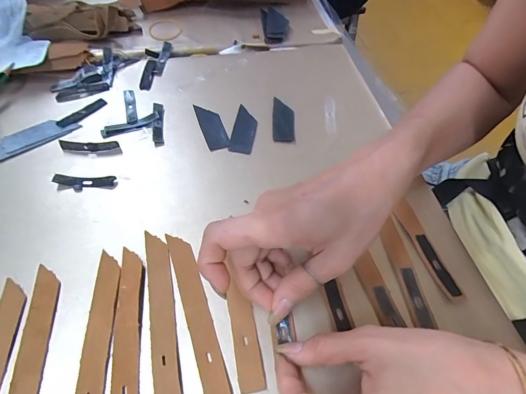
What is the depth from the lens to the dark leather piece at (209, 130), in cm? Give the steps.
Edges: (194, 104), (213, 151)
Actual span across the view ~ 5.2 cm
Span in pixels = sqrt((213 - 194)**2 + (151 - 104)**2) = 51 px
Focal length ~ 330 px
Depth = focal length * actual span / span in pixels = 330 * 5.2 / 51 = 33.6 cm
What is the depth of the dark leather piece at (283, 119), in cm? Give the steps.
Edges: (276, 97), (275, 142)
Actual span across the view ~ 4.8 cm
Span in pixels = sqrt((276 - 275)**2 + (142 - 97)**2) = 45 px
Depth = focal length * actual span / span in pixels = 330 * 4.8 / 45 = 35.2 cm
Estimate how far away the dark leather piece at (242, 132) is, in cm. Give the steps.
Edges: (242, 104), (231, 152)
Actual span across the view ~ 4.9 cm
Span in pixels = sqrt((242 - 231)**2 + (152 - 104)**2) = 49 px
Depth = focal length * actual span / span in pixels = 330 * 4.9 / 49 = 33.0 cm
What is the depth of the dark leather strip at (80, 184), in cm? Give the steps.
Edges: (51, 181), (116, 184)
Actual span across the view ~ 5.7 cm
Span in pixels = sqrt((116 - 51)**2 + (184 - 181)**2) = 65 px
Depth = focal length * actual span / span in pixels = 330 * 5.7 / 65 = 28.9 cm
